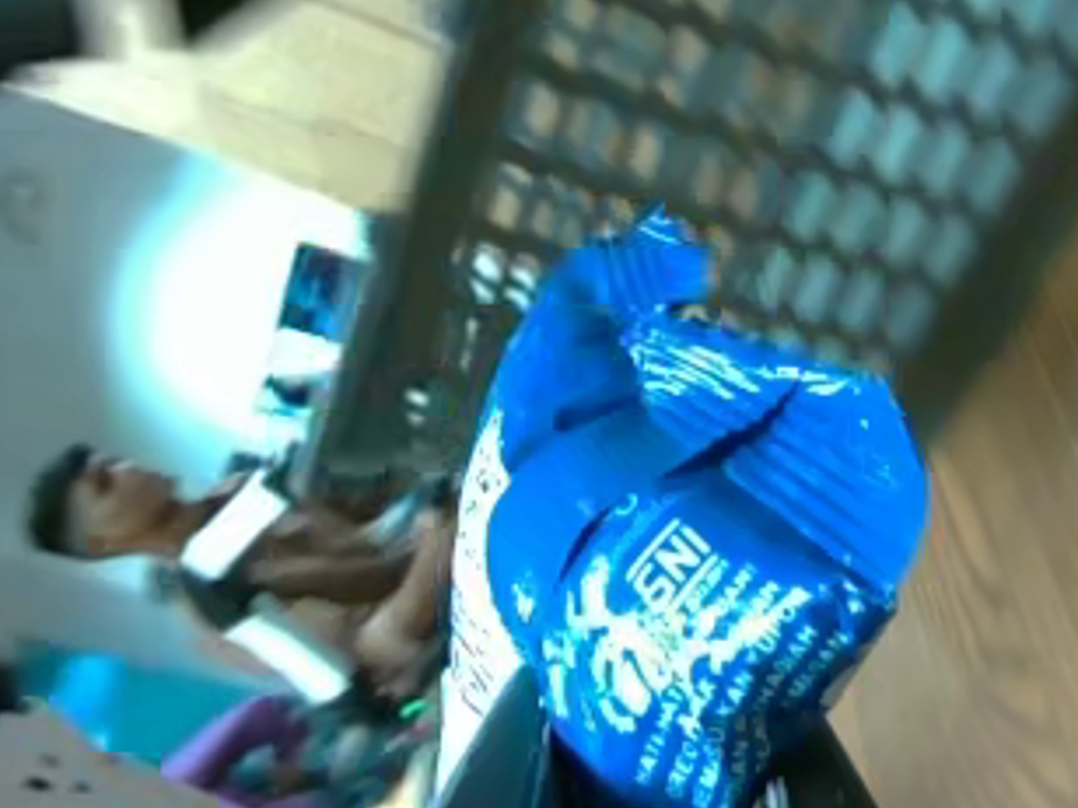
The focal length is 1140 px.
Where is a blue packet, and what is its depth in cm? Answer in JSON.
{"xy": [691, 480], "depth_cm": 7.4}
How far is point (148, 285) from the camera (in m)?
4.448
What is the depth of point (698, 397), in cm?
7.8
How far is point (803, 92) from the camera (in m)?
0.437
